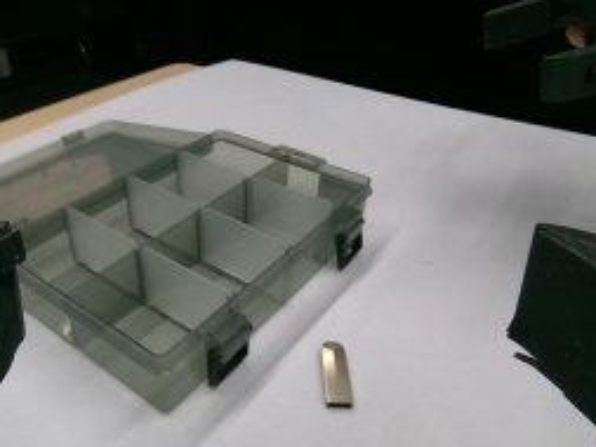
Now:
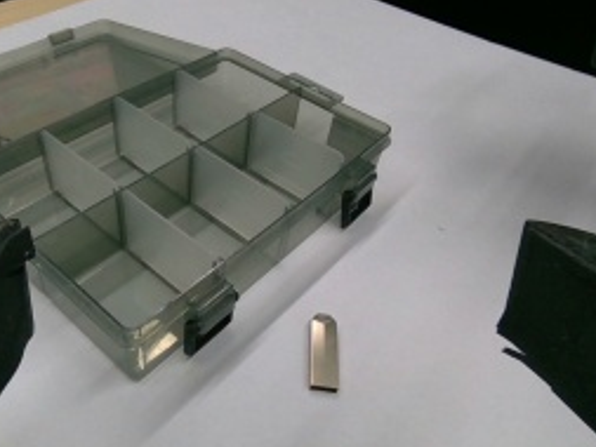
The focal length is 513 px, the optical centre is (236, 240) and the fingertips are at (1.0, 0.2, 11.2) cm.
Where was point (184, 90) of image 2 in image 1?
[187, 167]
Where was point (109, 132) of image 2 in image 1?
[123, 210]
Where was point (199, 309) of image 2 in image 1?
[218, 338]
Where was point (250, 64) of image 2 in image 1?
[242, 141]
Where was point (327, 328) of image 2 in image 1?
[337, 353]
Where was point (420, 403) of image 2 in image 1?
[431, 411]
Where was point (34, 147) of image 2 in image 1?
[59, 222]
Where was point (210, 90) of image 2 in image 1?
[210, 164]
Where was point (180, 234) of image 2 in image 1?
[196, 277]
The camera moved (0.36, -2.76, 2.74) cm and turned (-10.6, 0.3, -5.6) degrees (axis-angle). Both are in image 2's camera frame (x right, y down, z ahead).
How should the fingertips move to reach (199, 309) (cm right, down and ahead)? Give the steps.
In image 1: (218, 338)
Lens distortion: small
Without the rotation = (218, 338) rotated by (10.6, -0.3, 5.6) degrees = (211, 240)
Disparity in y = 240 − 309 = -69 px
Pixels from centre = 240 − 240 = 0 px
Depth = (focal length × move down − pixels from centre × move ahead) / disparity = (513 × (-2.76) − 0 × 2.74) / (-69) = (-1415.88 − 0) / (-69) = -1415.88 / (-69) = 20.5 cm
Right of the camera = (x − centre x) × depth / focal length = (199 − 236) × 20.5 / 513 = -1.5 cm
Down from the camera = (y − centre y) × depth / focal length = (309 − 240) × 20.5 / 513 = 2.8 cm
Offset = (right, down, depth) − fingertips = (-1.5, 2.8, 20.5) − (1.0, 0.2, 11.2) = (-2.5, 2.6, 9.3) cm
Would the fingertips close on that exact spot? no
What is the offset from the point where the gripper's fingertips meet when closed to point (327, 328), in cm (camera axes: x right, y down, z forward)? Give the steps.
In image 1: (337, 353)
Lens distortion: small
Without the rotation = (337, 353) rotated by (10.6, -0.3, 5.6) degrees = (325, 265)
Disparity in y = 265 − 328 = -63 px
Pixels from centre = 265 − 240 = 25 px
Depth = (focal length × move down − pixels from centre × move ahead) / disparity = (513 × (-2.76) − 25 × 2.74) / (-63) = (-1415.88 − 68.5) / (-63) = -1484.38 / (-63) = 23.6 cm
Right of the camera = (x − centre x) × depth / focal length = (327 − 236) × 23.6 / 513 = 4.2 cm
Down from the camera = (y − centre y) × depth / focal length = (328 − 240) × 23.6 / 513 = 4.0 cm
Offset = (right, down, depth) − fingertips = (4.2, 4.0, 23.6) − (1.0, 0.2, 11.2) = (3.2, 3.8, 12.4) cm
Would the fingertips close on that exact spot? no
